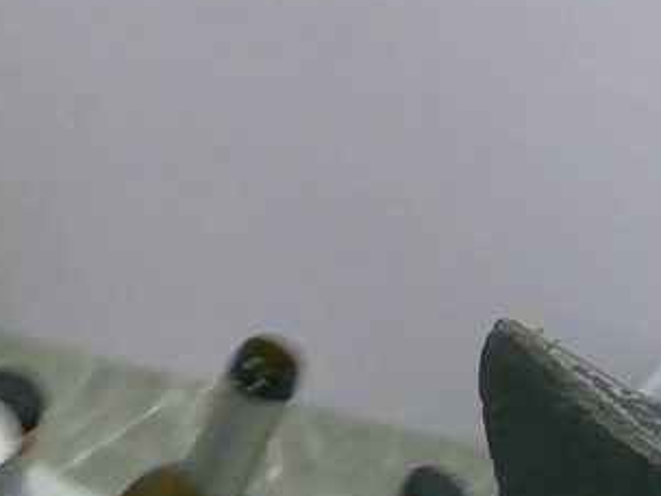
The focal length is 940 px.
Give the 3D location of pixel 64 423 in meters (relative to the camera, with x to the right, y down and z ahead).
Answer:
(-0.203, 0.133, 0.700)

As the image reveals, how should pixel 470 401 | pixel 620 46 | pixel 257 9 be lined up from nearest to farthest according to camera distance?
pixel 257 9
pixel 620 46
pixel 470 401

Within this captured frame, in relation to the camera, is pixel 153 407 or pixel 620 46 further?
pixel 153 407

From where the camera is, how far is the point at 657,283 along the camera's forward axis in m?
0.820

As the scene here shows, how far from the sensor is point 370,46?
67.7 cm

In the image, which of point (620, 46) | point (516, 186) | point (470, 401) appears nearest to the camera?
point (620, 46)

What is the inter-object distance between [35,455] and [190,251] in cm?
19.5

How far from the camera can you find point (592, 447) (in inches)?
4.11

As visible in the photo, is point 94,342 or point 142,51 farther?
point 94,342

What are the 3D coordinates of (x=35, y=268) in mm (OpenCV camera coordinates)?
(-236, 17, 734)

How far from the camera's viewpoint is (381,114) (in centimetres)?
70.5

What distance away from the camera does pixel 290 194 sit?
0.730 meters

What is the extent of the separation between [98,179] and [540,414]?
61.8 centimetres

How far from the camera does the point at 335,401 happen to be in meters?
0.839

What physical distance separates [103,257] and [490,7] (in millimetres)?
349

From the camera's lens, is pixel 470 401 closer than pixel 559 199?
No

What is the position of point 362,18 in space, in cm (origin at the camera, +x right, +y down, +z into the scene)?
(2.1, -16.3, 66.6)

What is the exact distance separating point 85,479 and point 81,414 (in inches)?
2.58

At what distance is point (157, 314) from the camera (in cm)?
76.9

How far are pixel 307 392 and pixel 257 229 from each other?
0.172m

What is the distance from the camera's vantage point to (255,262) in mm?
757

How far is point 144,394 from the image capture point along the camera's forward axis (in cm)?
76.3

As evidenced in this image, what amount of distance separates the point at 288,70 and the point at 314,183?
0.311 ft
